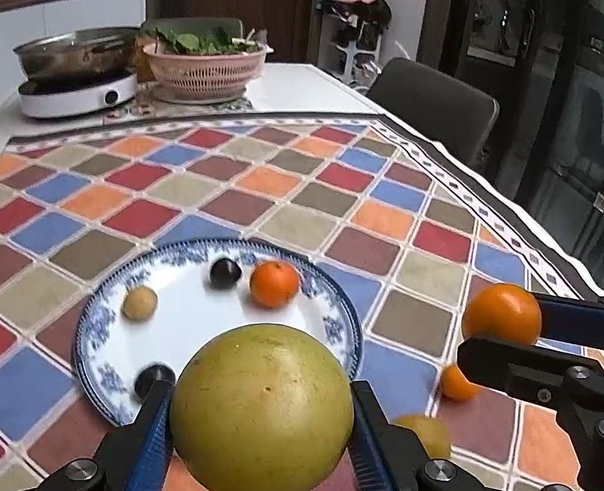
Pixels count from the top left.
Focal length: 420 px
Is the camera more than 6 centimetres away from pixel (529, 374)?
Yes
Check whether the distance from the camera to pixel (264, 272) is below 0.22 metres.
No
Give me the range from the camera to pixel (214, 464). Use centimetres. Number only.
8.2
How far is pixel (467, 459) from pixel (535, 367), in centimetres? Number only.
17.5
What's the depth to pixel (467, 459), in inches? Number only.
9.9
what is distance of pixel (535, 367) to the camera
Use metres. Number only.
0.119
